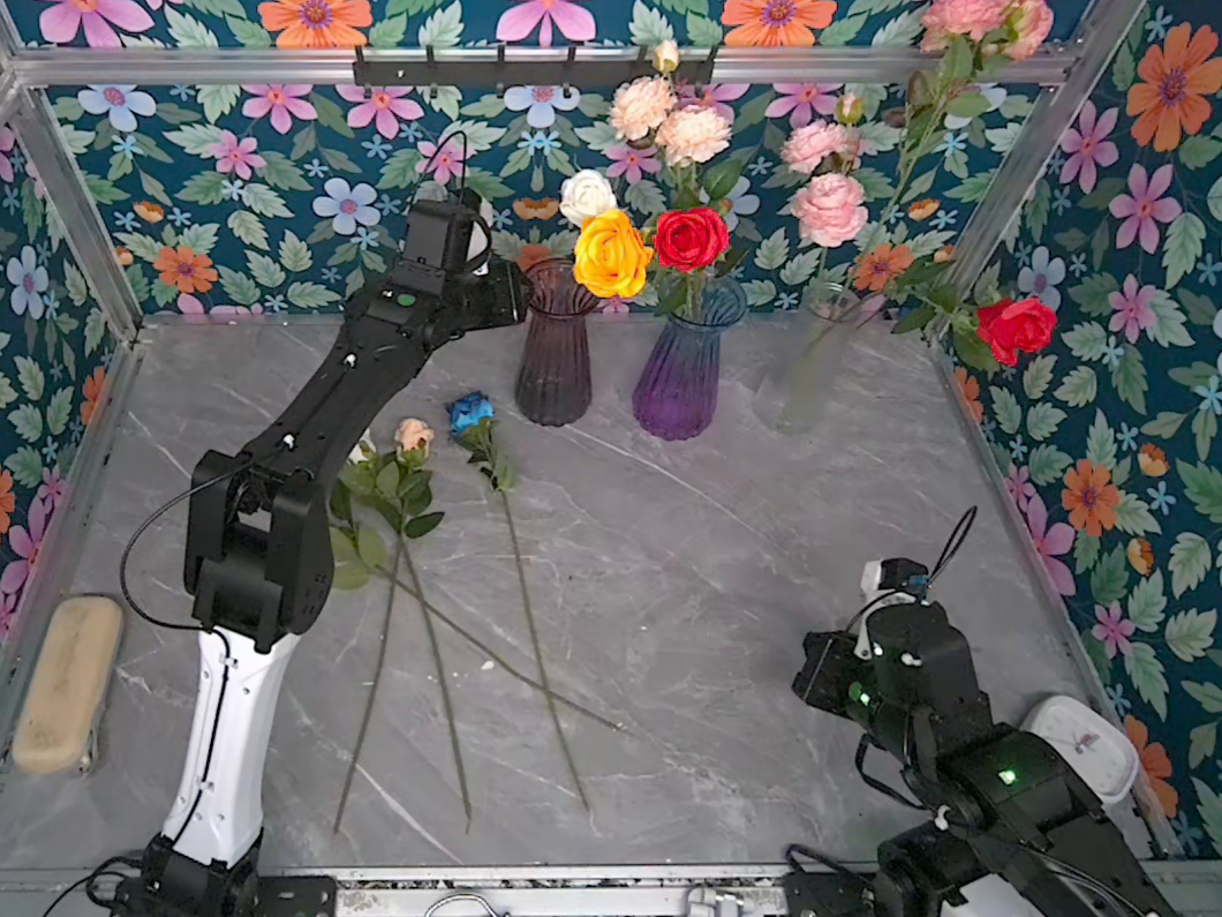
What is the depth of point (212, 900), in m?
0.644
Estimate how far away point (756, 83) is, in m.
0.989
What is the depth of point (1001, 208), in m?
1.082
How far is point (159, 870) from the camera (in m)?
0.654
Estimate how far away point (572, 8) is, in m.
0.910
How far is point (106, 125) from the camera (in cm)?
101.5
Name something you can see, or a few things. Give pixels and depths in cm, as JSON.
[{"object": "red rose flower stem", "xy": [994, 336], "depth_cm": 71.5}, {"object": "large red rose stem", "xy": [692, 240], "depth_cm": 69.4}, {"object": "cream rose flower bunch", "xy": [653, 109], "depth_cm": 88.0}, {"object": "clear ribbed glass vase", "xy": [814, 367], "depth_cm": 102.7}, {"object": "white rosebud flower stem", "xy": [585, 193], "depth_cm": 74.5}, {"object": "pink carnation flower stem", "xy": [830, 200], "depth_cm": 87.4}]
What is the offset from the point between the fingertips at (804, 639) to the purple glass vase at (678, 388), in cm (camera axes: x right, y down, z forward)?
-8.0, -24.8, 19.4
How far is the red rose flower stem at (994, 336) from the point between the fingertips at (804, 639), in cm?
33.2
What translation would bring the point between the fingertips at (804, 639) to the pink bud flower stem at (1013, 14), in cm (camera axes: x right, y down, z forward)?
22.5, -62.6, 3.3
